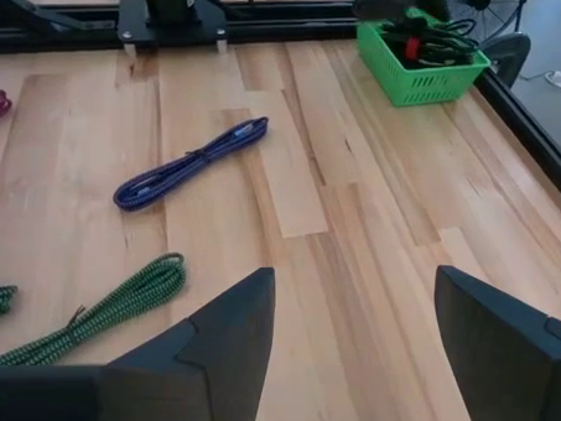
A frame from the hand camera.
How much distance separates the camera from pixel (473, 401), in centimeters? 8.2 cm, roughly.
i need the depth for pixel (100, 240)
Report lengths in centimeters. 33.8 cm, roughly.
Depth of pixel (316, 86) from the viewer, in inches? Looks like 19.0 in.
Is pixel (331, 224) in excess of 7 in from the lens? Yes.
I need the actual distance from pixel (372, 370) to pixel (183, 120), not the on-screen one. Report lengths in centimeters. I'd say 30.7 cm.
